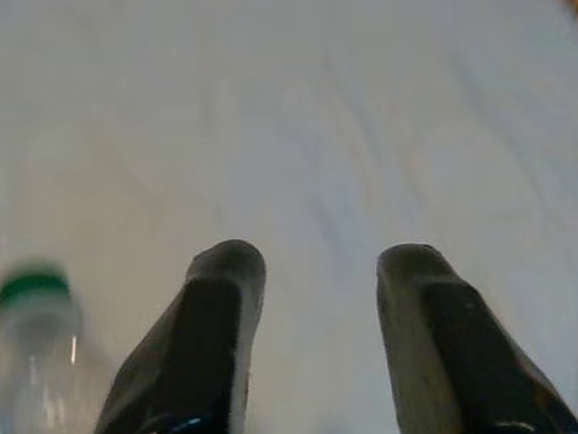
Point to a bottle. 28,388
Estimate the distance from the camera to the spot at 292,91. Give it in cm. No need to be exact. 35 centimeters
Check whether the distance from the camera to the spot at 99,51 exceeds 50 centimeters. no
